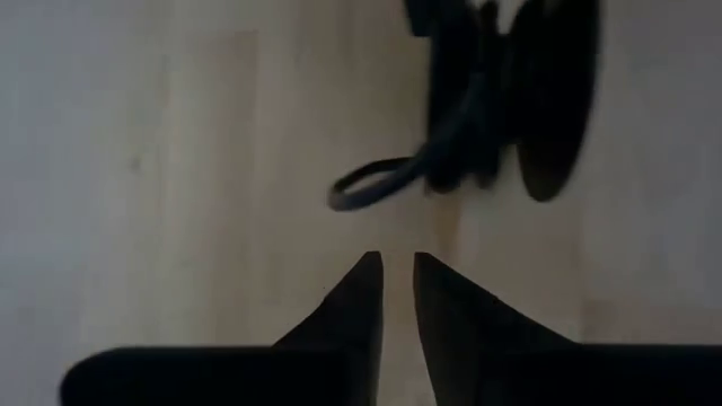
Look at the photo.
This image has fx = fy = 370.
The surface at (x=601, y=206) is at a depth of 15 cm.
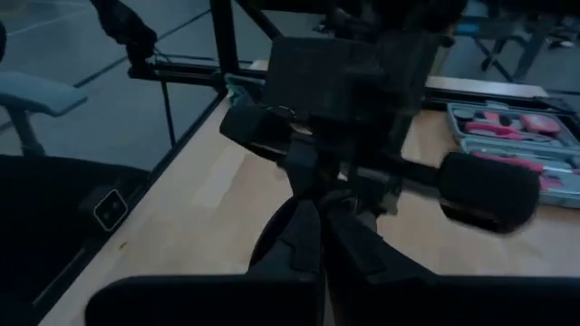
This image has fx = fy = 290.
The surface at (x=307, y=92) is at a depth of 13 cm.
